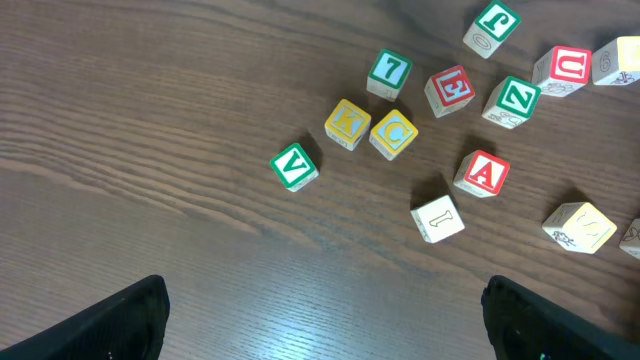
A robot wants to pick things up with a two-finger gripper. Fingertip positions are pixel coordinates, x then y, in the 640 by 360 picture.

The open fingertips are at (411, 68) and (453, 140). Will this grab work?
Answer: No

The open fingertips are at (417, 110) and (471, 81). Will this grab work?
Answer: Yes

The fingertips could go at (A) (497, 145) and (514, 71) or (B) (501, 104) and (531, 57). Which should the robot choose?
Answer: A

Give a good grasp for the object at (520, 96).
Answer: [[476, 95], [533, 118]]

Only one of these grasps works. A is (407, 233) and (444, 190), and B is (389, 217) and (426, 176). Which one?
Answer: A

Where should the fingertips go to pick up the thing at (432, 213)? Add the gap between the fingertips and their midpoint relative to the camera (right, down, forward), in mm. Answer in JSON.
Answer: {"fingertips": [[405, 231], [459, 206]], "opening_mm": 52, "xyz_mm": [96, 33, 284]}

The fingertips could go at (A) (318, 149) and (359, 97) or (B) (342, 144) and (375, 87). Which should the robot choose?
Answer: A

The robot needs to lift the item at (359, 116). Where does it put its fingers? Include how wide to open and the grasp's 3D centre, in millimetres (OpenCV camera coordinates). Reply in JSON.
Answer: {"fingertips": [[328, 158], [367, 101]], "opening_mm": 65, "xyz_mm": [24, -47, 300]}

